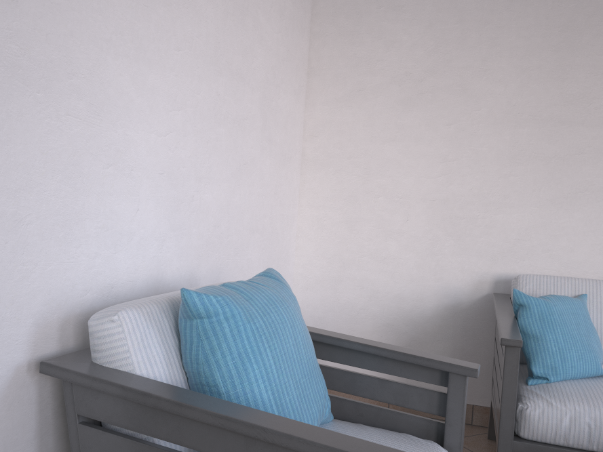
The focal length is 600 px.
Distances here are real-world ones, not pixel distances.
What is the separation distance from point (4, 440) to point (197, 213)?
94 cm

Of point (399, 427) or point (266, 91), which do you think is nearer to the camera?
point (399, 427)

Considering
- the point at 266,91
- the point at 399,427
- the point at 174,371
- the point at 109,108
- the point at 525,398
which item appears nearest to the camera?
the point at 174,371

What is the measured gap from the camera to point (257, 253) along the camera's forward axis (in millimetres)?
2570

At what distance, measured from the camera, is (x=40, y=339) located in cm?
128

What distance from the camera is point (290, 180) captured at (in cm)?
296

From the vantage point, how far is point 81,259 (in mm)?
1397

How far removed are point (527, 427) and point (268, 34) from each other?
5.88ft

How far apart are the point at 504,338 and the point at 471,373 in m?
0.49

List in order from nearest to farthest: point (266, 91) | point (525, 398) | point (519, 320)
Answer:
point (525, 398) < point (519, 320) < point (266, 91)

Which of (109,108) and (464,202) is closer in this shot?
(109,108)

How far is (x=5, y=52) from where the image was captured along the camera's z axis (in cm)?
112

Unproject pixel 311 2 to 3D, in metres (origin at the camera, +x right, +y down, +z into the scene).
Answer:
(0.05, -1.15, 3.07)

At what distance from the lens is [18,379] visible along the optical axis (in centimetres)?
123

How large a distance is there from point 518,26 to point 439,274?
1228 mm

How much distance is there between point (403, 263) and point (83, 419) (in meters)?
2.01

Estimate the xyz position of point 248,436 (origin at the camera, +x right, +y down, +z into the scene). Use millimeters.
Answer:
(-92, 366, 1053)

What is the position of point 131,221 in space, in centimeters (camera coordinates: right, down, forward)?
(-45, -1, 159)

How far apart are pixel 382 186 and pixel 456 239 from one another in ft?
1.46

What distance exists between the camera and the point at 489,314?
288 cm

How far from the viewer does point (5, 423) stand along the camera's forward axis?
120 centimetres

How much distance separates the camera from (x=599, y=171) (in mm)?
2739
